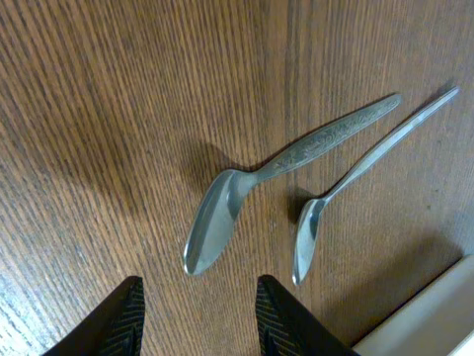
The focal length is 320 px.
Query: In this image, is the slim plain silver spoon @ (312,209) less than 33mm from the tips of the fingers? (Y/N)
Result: N
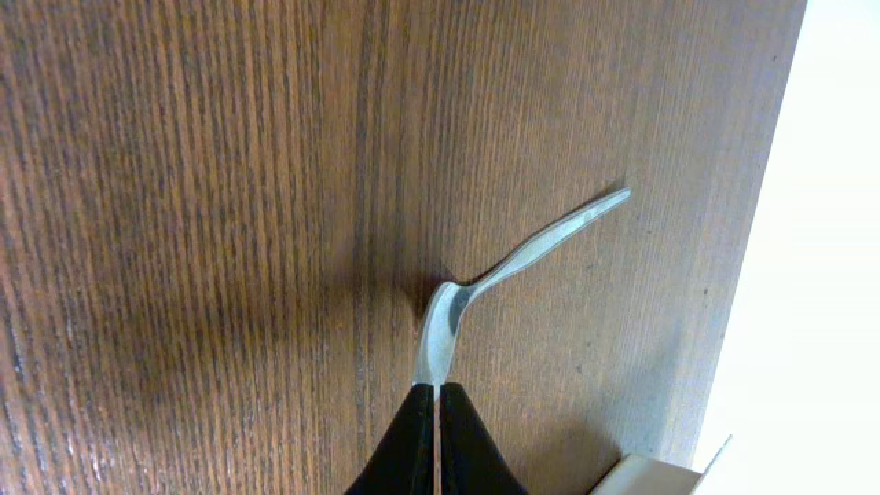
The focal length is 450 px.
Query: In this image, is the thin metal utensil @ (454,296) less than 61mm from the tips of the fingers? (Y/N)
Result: Y
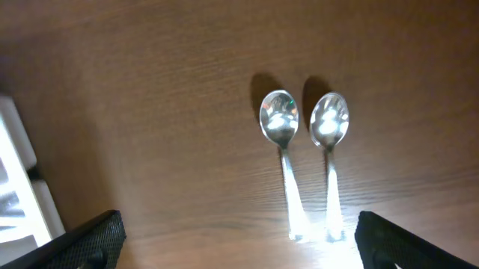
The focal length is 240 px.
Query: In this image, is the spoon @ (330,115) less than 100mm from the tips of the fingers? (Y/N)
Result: N
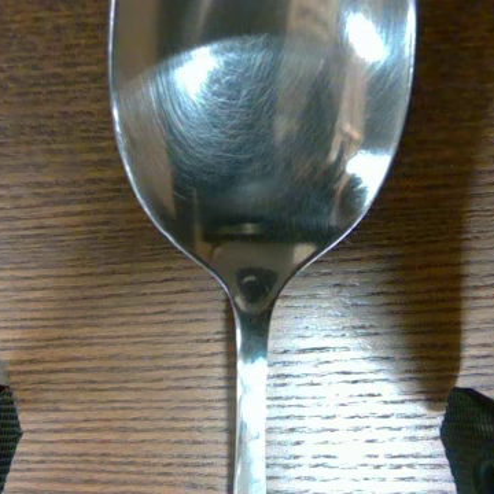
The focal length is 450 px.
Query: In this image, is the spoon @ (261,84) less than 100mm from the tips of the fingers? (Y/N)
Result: Y
